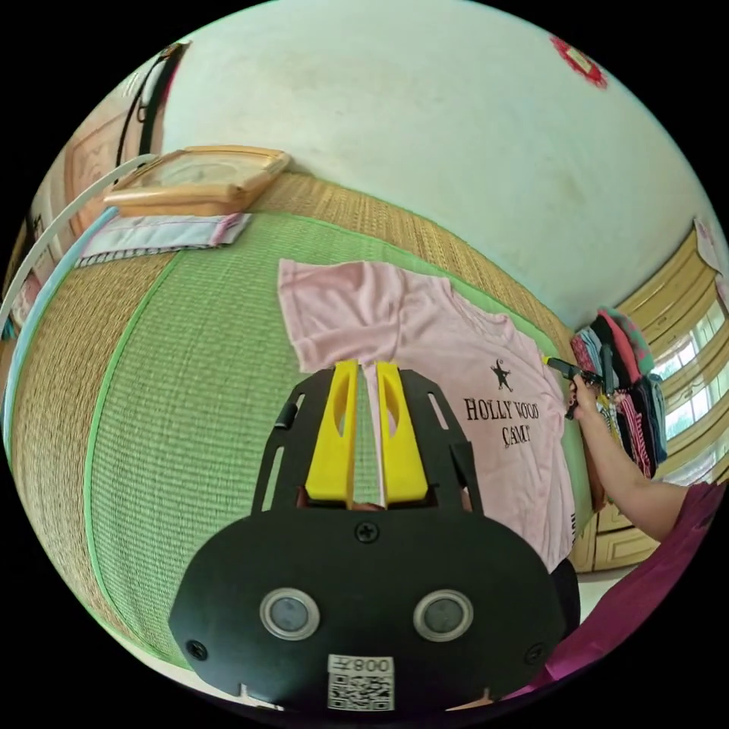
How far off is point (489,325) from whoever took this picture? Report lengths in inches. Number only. 21.7
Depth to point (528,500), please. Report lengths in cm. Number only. 34.6
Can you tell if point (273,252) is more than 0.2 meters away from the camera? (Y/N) Y
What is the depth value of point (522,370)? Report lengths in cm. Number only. 54.1
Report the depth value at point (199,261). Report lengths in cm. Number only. 28.3
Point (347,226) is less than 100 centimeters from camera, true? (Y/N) Y
